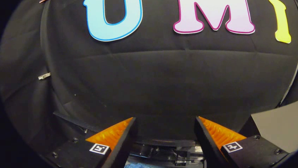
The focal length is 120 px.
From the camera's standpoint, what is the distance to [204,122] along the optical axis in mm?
124

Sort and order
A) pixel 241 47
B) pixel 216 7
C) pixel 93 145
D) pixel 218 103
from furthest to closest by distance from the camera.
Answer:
pixel 218 103
pixel 241 47
pixel 216 7
pixel 93 145

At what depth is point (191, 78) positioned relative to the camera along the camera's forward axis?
0.446m

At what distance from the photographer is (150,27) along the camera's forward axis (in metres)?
0.384

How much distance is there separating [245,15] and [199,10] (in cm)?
20.2

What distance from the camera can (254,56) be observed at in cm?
32.5

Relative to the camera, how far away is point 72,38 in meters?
0.483

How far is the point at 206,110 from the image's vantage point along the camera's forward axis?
508 millimetres

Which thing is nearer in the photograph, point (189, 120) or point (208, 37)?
point (208, 37)

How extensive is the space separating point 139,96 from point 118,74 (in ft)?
0.506

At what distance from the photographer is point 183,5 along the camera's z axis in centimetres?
31.2

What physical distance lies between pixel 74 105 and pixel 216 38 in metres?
1.016

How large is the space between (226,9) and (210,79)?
338 millimetres

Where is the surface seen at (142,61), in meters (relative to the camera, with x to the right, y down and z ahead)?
(-0.027, -0.103, 0.461)

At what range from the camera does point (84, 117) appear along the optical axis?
0.800m

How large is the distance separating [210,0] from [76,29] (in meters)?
0.645

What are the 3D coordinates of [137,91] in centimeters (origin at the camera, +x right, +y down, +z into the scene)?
(-5.7, 4.3, 54.4)

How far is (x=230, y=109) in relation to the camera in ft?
1.561

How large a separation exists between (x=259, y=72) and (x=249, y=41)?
178 millimetres

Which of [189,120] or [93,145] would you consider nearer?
[93,145]

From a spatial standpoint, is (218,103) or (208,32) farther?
(218,103)

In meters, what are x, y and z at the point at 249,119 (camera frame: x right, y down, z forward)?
(0.160, 0.074, 0.128)

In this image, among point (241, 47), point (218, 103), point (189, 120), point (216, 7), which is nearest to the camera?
point (216, 7)
